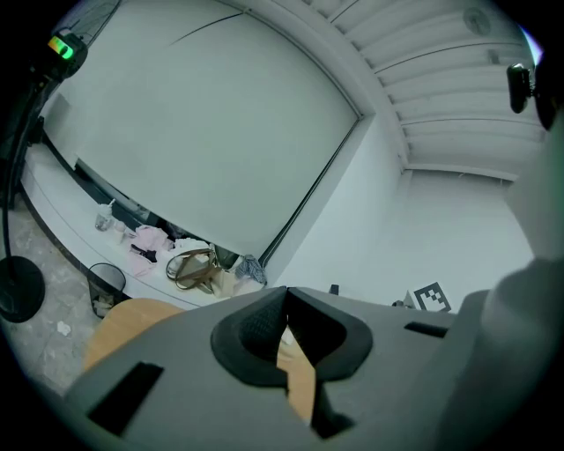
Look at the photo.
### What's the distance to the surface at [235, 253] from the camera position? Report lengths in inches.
40.4

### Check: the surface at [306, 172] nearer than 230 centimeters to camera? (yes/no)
Yes

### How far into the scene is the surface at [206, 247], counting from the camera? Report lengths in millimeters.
798

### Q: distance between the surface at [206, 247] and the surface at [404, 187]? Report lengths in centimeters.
233.8

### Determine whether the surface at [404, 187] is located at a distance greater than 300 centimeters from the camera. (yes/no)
No

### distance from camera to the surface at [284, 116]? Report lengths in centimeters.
85.8

